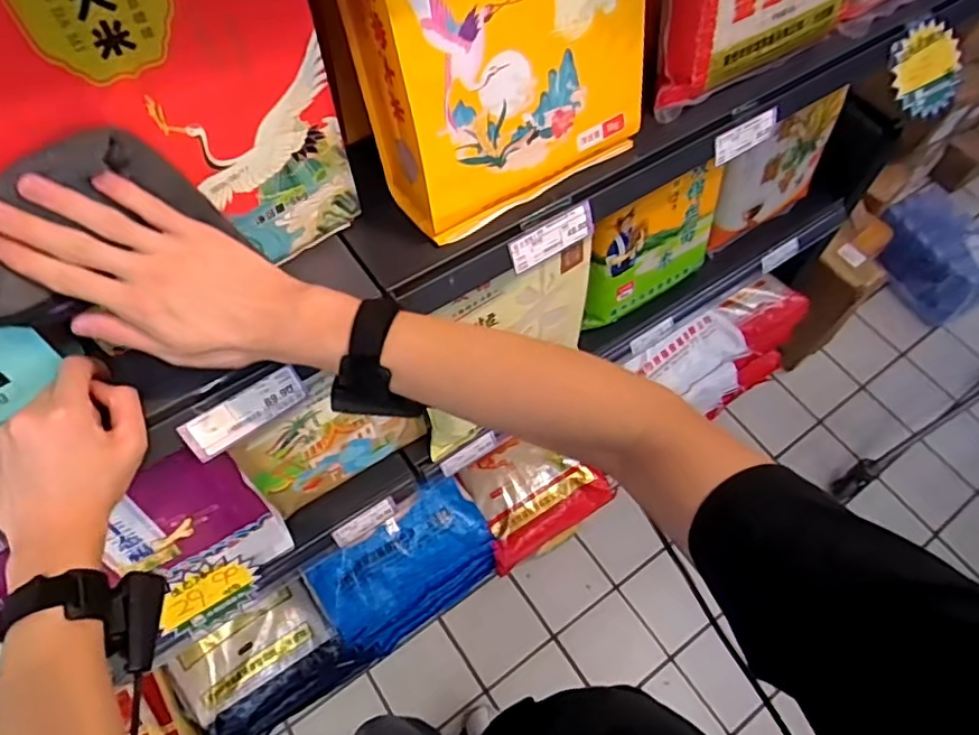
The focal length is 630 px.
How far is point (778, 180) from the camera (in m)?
1.103
